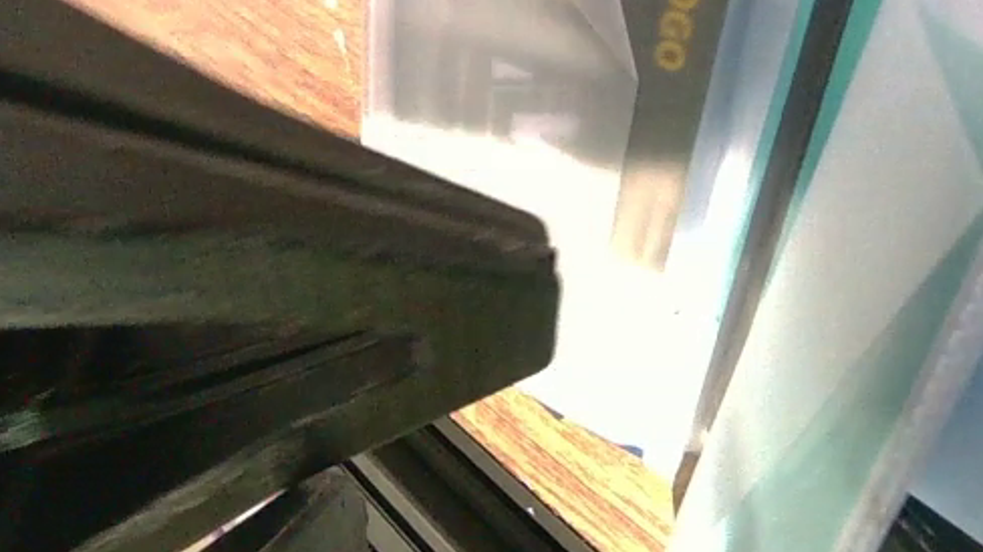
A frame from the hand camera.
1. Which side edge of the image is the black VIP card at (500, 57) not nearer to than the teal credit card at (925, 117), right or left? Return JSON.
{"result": "right"}
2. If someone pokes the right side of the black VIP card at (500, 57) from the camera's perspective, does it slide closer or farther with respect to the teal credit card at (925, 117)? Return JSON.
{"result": "farther"}
